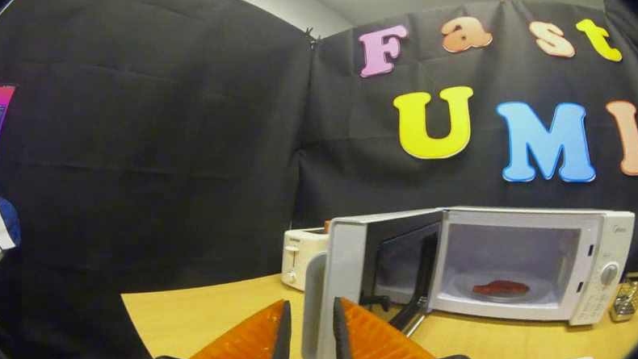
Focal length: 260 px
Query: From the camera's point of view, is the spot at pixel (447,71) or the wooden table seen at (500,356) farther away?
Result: The spot at pixel (447,71) is further.
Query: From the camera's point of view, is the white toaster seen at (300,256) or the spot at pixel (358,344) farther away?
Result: The white toaster seen at (300,256) is further.
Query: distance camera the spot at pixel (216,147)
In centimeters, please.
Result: I'd say 91.0cm.
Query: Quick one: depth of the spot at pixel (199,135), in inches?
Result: Approximately 34.0in.
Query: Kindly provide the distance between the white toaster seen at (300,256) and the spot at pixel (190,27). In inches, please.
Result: Straight line: 41.1in.
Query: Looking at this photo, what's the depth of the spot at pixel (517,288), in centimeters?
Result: It's about 37.7cm away.
